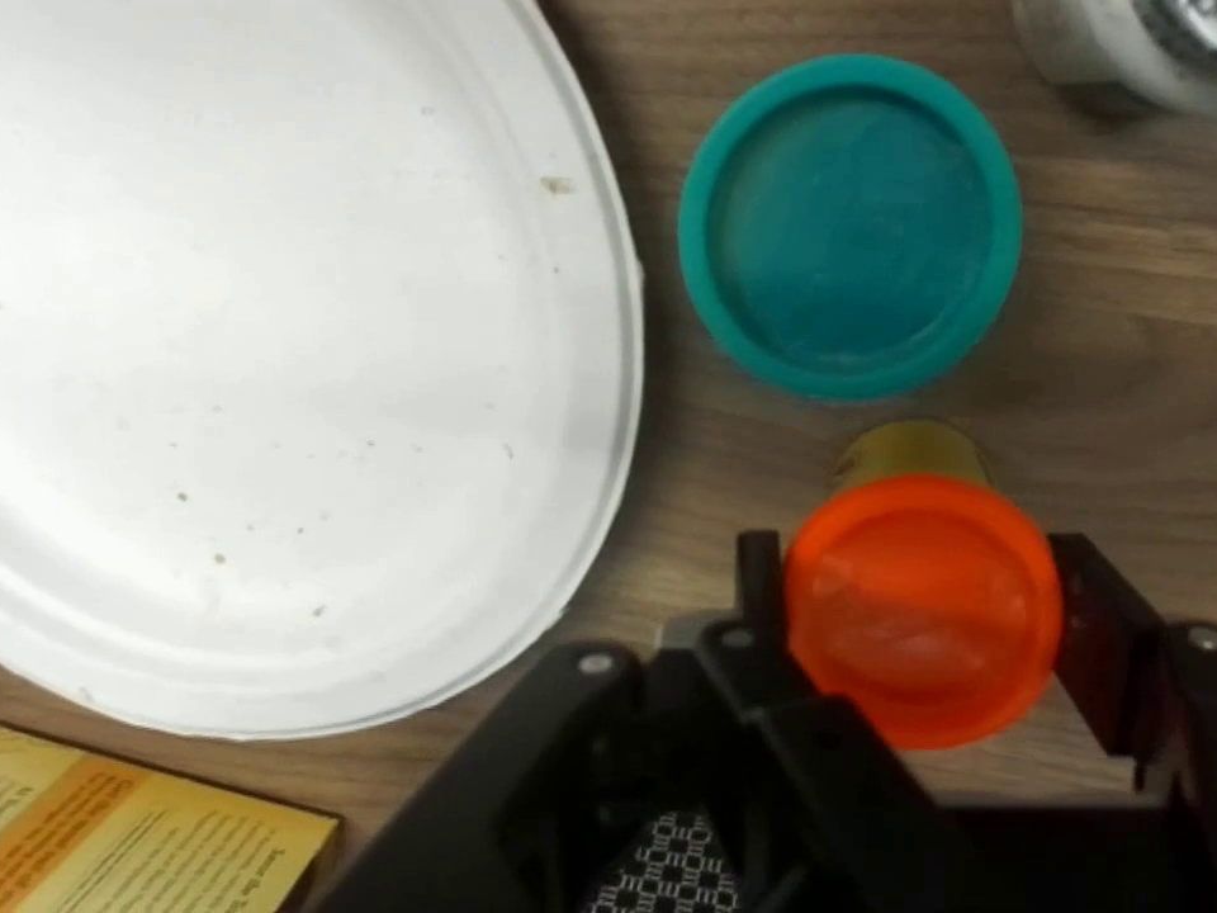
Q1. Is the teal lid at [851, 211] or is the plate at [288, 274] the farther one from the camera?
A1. the plate

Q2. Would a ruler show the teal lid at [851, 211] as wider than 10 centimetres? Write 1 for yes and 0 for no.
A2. 0

